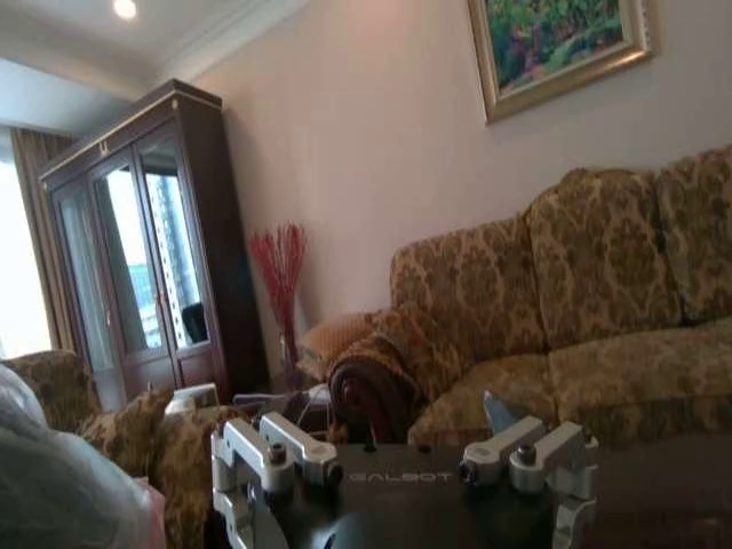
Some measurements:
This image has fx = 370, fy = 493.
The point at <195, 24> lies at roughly 107.4 inches from the camera.
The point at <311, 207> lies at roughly 100.6 inches from the camera.
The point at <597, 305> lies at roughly 64.8 inches from the camera.
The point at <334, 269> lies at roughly 99.2 inches from the camera.
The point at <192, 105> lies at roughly 98.4 inches from the camera.
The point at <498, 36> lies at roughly 80.0 inches from the camera.
